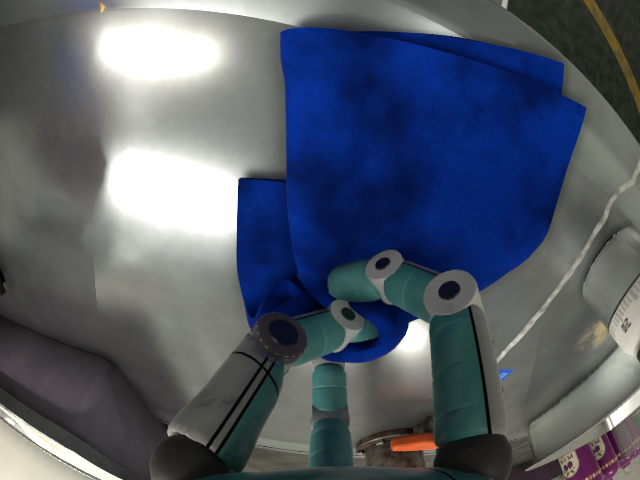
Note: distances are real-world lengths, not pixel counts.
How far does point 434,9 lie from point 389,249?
84 mm

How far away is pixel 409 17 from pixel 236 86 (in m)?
0.060

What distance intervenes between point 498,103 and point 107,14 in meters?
0.144

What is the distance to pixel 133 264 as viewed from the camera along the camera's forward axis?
0.122 m

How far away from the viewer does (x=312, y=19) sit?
72 mm

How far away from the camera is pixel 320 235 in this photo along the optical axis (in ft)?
0.306

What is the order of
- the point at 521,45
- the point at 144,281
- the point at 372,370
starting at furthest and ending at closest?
the point at 372,370
the point at 144,281
the point at 521,45

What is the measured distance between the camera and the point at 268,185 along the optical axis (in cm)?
9.7

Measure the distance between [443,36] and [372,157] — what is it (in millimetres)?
46

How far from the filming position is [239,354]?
0.063 meters

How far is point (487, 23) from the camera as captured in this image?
0.065m

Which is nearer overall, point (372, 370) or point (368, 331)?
point (368, 331)

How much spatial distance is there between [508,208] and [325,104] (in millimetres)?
75

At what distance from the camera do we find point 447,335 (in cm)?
5.8

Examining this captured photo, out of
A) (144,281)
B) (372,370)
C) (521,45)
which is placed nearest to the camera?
(521,45)

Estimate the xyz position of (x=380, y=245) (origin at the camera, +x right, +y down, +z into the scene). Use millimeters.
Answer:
(21, 2, 98)

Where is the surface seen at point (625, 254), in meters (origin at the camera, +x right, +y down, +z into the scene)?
(0.173, 0.008, 0.097)

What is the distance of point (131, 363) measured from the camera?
0.559 ft

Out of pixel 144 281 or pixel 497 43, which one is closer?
pixel 497 43

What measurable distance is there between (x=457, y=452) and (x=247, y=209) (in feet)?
0.307

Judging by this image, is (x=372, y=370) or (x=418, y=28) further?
(x=372, y=370)

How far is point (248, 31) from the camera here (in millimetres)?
74

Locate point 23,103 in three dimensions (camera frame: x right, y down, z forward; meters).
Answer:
(-0.145, -0.067, 0.075)
